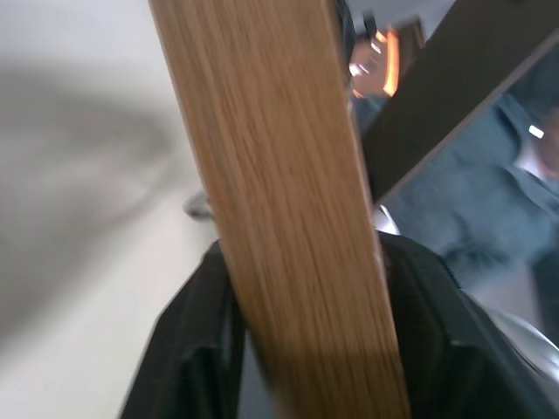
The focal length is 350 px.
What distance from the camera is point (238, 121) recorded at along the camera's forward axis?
0.07 metres

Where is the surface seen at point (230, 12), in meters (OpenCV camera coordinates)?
(-0.009, -0.037, 0.064)

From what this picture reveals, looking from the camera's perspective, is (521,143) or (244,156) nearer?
(244,156)

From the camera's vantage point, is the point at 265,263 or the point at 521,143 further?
the point at 521,143

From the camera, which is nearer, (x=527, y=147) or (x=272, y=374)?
(x=272, y=374)

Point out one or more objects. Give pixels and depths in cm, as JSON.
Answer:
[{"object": "light-wood rail", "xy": [279, 201], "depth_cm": 6.6}]

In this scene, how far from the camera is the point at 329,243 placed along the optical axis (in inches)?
2.55

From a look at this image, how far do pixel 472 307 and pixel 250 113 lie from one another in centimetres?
5.5

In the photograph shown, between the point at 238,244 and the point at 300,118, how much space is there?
27 mm

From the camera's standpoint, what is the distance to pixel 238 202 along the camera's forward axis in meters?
0.07

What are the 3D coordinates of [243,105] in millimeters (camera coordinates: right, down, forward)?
(-7, -20, 67)

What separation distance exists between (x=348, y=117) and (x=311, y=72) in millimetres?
11

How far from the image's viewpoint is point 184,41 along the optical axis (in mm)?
67

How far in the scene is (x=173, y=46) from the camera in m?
0.07

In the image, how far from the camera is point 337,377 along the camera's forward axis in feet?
0.22

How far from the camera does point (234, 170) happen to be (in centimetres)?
6.7

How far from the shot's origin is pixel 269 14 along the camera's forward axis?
6.3 cm
